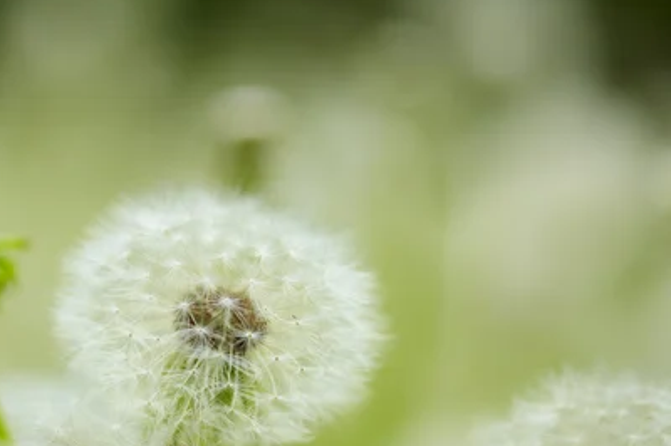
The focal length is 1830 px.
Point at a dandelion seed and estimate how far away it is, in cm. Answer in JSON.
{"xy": [220, 321], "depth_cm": 24.7}
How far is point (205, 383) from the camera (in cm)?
23.9
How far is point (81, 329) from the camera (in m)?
0.256
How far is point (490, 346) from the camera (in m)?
0.351
